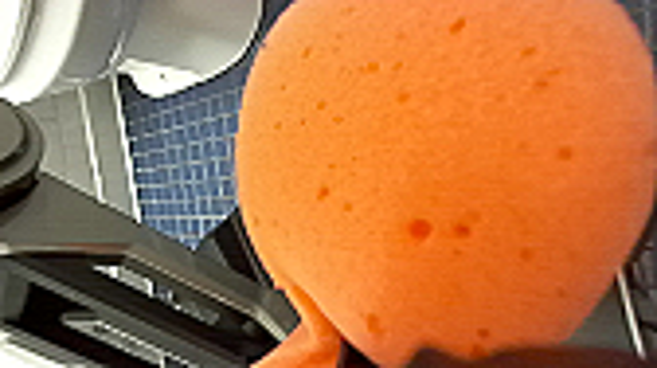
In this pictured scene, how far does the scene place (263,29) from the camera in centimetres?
75.0

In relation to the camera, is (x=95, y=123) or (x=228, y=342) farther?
(x=95, y=123)

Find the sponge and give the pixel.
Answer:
(439, 178)

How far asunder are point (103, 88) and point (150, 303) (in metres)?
1.141

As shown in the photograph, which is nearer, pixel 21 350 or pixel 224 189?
pixel 21 350

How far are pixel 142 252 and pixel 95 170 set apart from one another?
0.981m

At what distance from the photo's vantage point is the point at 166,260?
289 mm

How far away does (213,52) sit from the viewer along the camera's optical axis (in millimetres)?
778

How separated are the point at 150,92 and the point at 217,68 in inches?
11.73

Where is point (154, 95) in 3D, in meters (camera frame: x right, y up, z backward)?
(-0.487, 0.269, -1.006)

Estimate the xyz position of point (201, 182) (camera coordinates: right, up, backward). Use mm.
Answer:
(-332, 14, -962)

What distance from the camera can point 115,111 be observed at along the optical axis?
1.158 metres

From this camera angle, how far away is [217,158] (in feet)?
3.000

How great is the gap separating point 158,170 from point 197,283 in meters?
0.881

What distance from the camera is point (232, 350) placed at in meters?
0.278

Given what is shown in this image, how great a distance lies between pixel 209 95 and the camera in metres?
0.898

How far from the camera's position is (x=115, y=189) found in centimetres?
110.9
